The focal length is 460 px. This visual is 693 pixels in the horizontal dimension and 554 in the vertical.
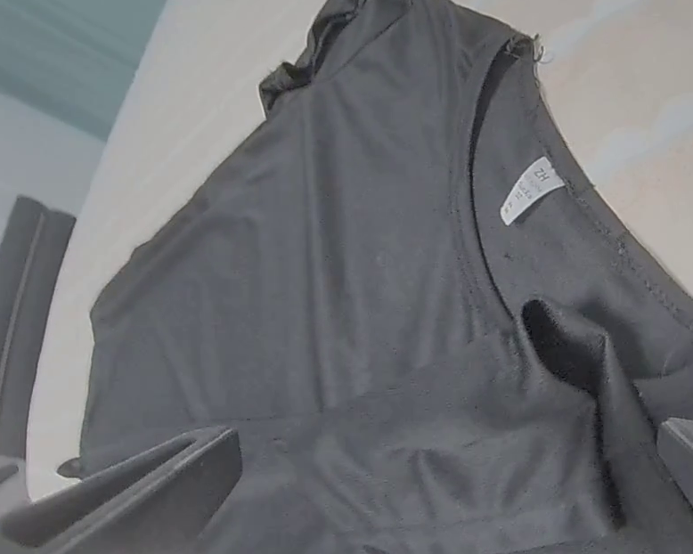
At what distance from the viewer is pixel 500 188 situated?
0.20 metres

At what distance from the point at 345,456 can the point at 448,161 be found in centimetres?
15.3

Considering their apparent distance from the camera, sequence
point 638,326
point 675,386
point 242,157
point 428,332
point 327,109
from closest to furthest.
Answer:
point 675,386
point 638,326
point 428,332
point 327,109
point 242,157

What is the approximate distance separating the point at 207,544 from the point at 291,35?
0.45m

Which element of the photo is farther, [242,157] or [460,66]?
[242,157]

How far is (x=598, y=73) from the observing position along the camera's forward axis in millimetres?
181

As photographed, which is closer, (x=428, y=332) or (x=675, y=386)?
(x=675, y=386)

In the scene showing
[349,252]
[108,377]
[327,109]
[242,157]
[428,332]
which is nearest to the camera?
[428,332]

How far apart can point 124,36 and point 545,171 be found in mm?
2249

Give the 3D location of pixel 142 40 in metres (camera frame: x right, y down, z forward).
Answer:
(-0.970, -1.027, 1.887)

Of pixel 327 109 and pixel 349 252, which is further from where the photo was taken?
pixel 327 109

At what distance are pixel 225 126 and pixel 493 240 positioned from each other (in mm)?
374

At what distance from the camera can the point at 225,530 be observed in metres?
0.28

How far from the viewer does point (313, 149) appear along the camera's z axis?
1.047 ft

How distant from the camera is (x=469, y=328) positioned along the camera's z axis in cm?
19.5

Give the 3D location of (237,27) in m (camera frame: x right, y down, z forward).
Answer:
(-0.165, -0.343, 0.594)

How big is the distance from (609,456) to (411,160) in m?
0.18

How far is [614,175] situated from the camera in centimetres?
16.6

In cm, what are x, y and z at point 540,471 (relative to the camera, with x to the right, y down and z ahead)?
(6.3, 6.8, 14.5)

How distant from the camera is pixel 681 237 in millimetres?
141

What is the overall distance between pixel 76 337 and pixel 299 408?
61.7cm

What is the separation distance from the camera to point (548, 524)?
5.39 inches

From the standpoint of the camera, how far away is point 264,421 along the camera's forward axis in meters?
0.28
